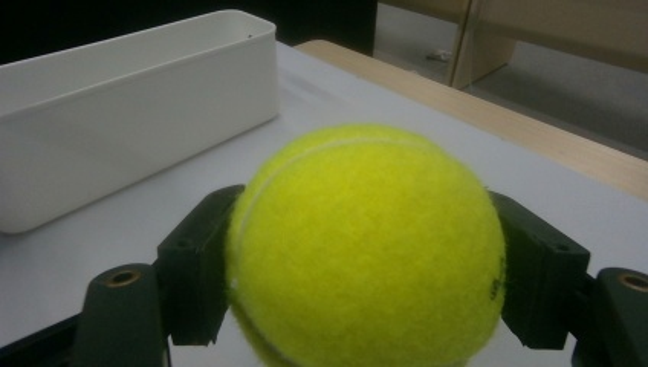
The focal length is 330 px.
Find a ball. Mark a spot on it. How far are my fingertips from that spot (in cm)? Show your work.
Where the fingertips would meet: at (349, 202), depth ≈ 11.2 cm
Ball: at (366, 240), depth ≈ 6.8 cm
Ahead = object depth - fingertip depth = 6.8 - 11.2 = -4.4 cm
Right of the fingertips ≈ 0.0 cm
Down from the fingertips ≈ 0.5 cm
Straight-line distance = √(ahead² + right² + down²) = √((-4.4)² + 0.0² + 0.5²) = 4.4 cm
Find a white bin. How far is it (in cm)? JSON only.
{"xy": [118, 104], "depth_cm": 25.3}
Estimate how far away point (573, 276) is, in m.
0.068
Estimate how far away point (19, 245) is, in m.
0.254
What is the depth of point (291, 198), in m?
0.072
